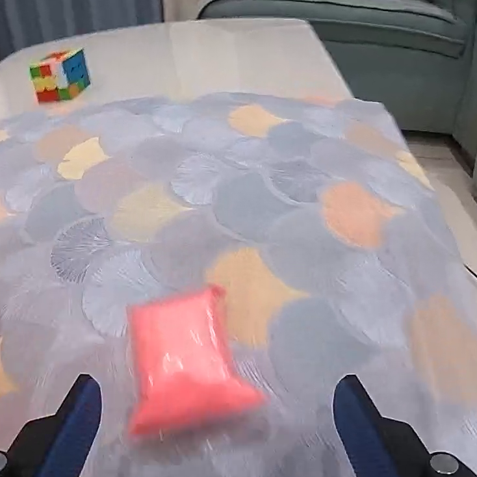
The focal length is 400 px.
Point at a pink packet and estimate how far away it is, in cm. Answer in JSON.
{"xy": [186, 366], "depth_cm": 14.9}
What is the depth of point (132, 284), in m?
0.204
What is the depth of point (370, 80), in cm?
91.0
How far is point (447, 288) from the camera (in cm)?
19.0
